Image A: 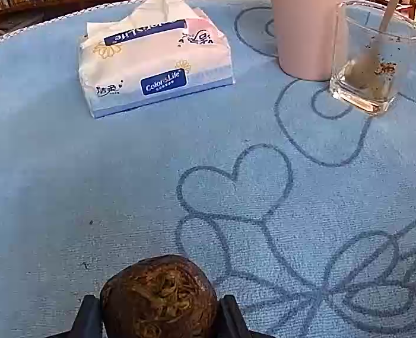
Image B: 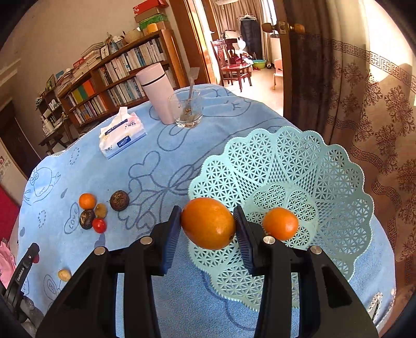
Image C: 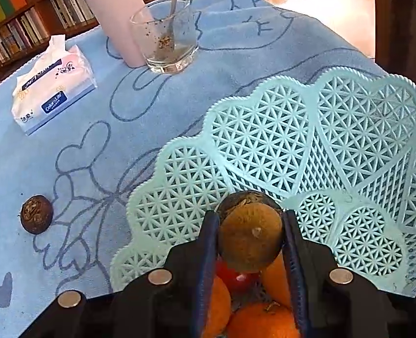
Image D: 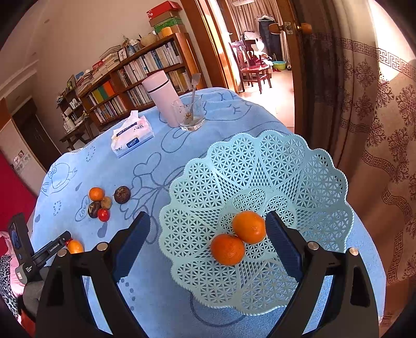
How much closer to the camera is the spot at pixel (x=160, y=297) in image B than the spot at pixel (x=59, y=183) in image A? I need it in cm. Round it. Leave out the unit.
10
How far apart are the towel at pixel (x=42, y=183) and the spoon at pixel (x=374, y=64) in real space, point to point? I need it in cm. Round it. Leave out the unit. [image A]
27
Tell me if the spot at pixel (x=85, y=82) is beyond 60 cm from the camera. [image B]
Yes
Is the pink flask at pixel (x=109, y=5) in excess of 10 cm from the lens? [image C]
Yes
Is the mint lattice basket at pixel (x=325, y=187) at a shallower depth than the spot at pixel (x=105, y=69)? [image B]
Yes
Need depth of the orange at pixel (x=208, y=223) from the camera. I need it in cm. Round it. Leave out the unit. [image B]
10
